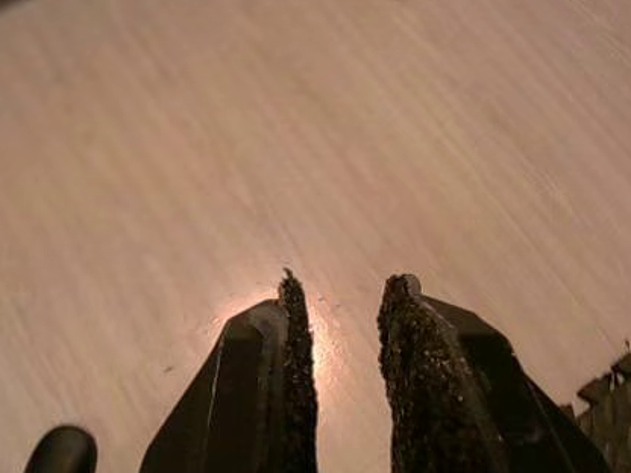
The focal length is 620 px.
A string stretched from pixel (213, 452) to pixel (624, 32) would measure 987 millimetres.
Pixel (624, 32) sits 891 millimetres from the camera.
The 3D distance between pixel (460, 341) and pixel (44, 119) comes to 788 millimetres.
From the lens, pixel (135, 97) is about 782 millimetres away.
